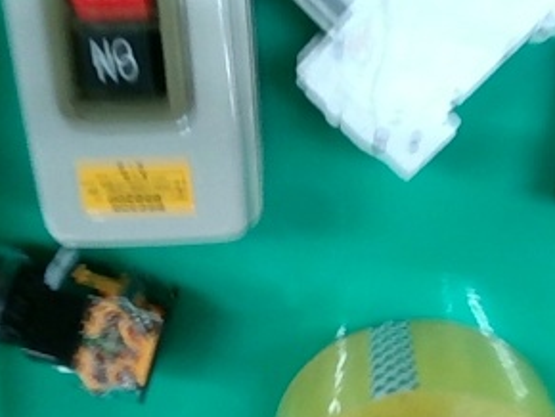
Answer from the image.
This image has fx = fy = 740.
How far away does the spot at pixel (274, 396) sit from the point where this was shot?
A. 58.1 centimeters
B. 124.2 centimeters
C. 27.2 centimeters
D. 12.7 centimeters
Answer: C
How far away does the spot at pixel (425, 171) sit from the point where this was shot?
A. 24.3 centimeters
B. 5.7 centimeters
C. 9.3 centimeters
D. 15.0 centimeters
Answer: A
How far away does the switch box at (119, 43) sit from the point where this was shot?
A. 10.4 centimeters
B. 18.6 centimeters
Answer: B
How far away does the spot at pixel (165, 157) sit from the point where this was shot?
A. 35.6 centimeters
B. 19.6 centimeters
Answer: B
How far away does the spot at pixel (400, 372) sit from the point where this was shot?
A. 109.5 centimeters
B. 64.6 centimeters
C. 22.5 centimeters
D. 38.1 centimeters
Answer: C
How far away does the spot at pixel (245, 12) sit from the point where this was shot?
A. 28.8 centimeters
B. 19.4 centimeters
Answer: B
